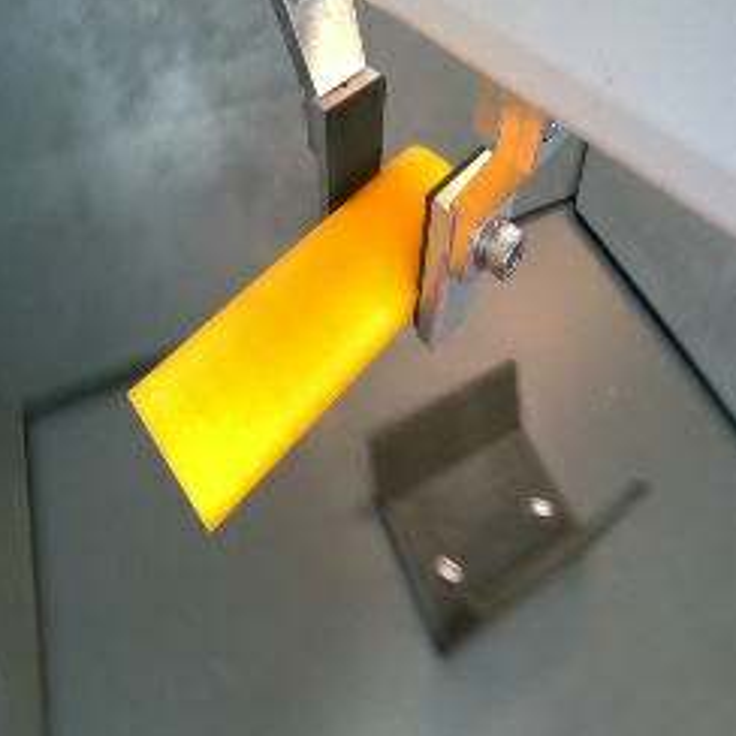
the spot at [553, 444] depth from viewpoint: 0.357 m.
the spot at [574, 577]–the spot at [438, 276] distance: 0.256 m.
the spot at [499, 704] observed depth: 0.275 m.
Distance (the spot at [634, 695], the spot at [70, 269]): 0.416 m.
